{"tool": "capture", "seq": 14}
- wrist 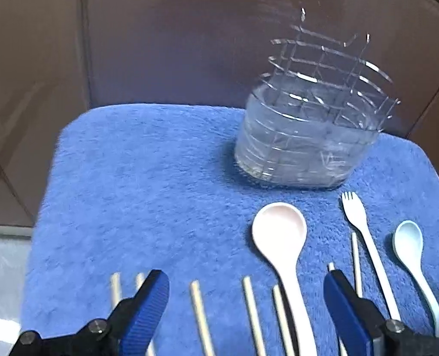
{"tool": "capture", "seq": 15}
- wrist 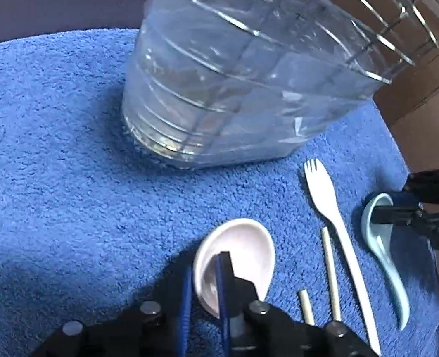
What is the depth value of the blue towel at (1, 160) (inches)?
That's 3.9 inches.
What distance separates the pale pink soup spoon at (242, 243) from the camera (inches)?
4.9 inches or so.
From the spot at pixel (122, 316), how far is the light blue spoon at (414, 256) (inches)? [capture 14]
Best guess: 11.5 inches.
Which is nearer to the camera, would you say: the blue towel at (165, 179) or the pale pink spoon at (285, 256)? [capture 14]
The pale pink spoon is nearer the lens.
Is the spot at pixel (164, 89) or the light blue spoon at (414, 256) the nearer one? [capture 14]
Should be the light blue spoon at (414, 256).
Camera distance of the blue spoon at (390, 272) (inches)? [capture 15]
Depth: 7.2 inches.
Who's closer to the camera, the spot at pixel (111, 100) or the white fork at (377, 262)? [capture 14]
It looks like the white fork at (377, 262) is nearer.
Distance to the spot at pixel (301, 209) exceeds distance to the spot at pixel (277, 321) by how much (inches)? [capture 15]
The spot at pixel (301, 209) is 4.0 inches farther back.
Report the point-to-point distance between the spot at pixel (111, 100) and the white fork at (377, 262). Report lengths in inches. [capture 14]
About 15.3 inches.
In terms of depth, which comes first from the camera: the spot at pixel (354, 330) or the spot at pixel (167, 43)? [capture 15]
It's the spot at pixel (167, 43).
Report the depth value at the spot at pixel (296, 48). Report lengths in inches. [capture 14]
Somewhere near 11.8 inches.
